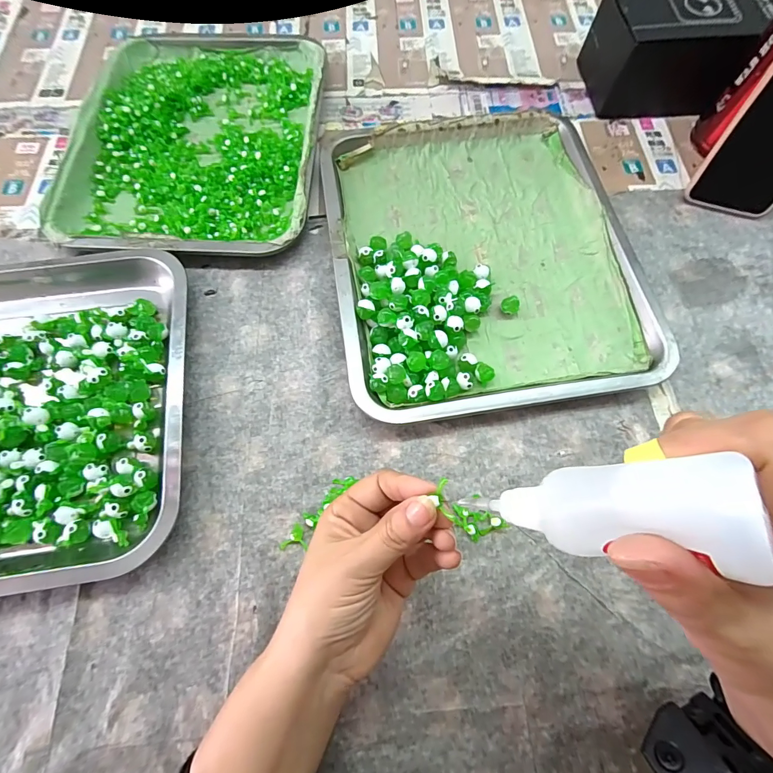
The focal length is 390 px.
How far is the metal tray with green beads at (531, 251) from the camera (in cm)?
35.0
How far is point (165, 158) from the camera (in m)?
0.393
